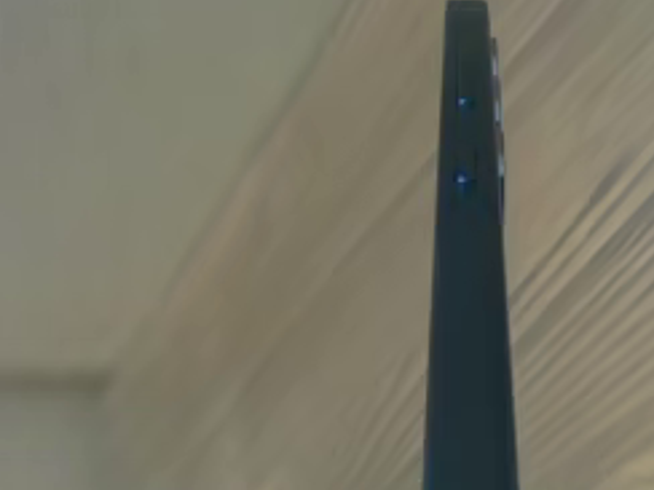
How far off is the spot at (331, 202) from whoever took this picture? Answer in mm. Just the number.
613
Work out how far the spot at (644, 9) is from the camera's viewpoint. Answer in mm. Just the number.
363
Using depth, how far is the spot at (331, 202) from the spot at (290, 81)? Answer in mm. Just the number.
120
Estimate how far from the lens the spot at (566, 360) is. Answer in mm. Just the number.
388
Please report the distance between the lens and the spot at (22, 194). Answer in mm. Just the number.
762
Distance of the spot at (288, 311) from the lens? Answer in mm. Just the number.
661
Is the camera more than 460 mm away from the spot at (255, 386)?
Yes.
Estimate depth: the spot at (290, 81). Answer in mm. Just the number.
681
